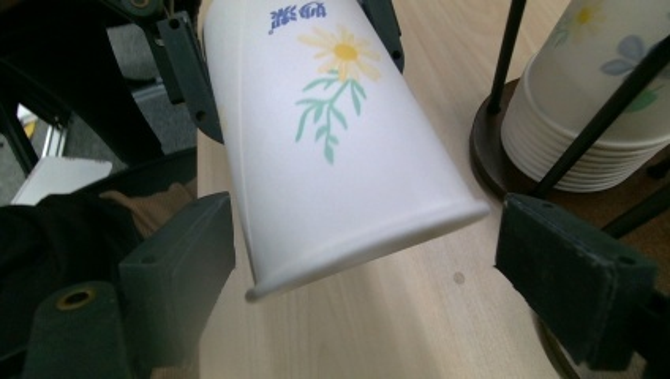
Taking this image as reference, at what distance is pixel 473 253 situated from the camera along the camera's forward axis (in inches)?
7.57

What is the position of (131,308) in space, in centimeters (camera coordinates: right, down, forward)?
(-3.7, 2.2, 6.2)

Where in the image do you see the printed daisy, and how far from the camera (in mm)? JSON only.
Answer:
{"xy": [342, 49], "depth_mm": 75}

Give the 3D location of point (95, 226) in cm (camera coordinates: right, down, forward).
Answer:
(-21.5, 3.4, 30.6)

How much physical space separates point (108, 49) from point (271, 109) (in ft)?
1.340

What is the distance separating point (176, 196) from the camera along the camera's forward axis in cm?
35.7

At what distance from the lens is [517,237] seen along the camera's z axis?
0.085 meters

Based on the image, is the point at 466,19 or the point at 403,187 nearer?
the point at 403,187

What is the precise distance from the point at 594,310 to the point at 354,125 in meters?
0.057

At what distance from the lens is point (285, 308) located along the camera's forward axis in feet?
0.637

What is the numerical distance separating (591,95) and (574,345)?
112 mm

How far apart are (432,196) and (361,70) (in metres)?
0.031

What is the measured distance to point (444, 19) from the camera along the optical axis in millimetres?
283

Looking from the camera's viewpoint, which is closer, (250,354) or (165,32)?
(165,32)

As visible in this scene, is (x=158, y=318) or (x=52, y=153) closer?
(x=158, y=318)

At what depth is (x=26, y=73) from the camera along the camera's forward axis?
352 millimetres

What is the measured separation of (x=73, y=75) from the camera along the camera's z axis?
36.7 cm

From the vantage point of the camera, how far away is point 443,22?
0.282 metres
